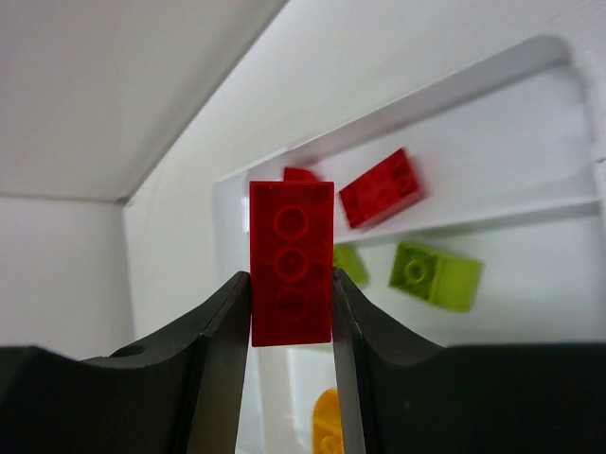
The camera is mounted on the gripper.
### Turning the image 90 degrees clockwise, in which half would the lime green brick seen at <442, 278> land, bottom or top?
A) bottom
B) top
A)

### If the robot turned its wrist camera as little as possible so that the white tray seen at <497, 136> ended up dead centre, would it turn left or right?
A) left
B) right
B)

